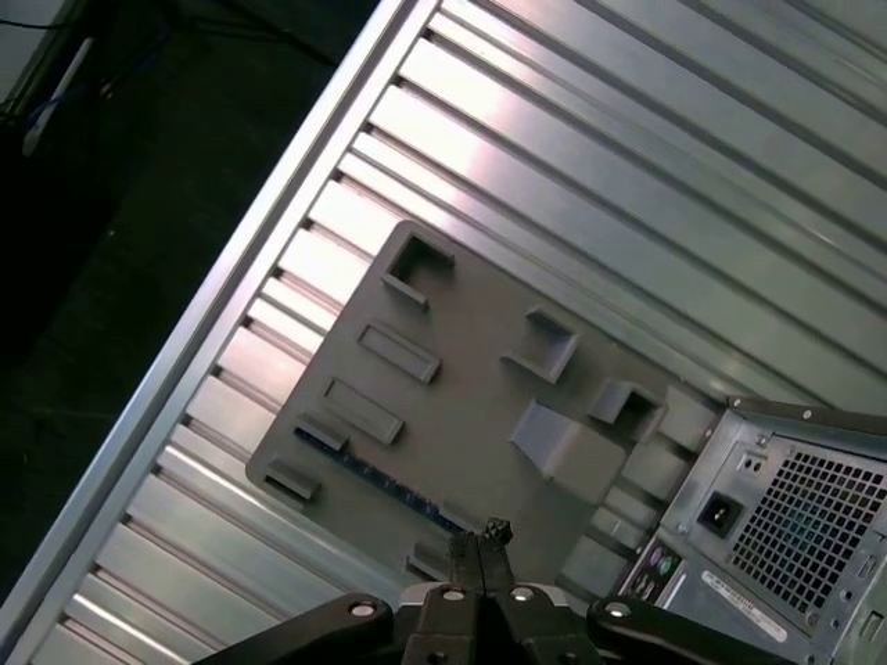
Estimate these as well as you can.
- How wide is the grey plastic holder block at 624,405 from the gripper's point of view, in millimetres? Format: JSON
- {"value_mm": 48}
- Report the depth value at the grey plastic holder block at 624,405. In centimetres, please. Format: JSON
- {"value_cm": 35.9}
